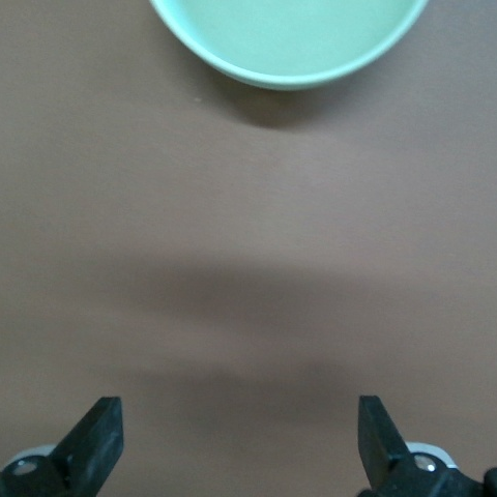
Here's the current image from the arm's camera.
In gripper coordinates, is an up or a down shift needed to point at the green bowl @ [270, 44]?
The gripper should go up.
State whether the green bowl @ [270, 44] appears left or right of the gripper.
Hmm, right.
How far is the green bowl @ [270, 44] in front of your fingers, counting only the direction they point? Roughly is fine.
Looks like 6 centimetres.
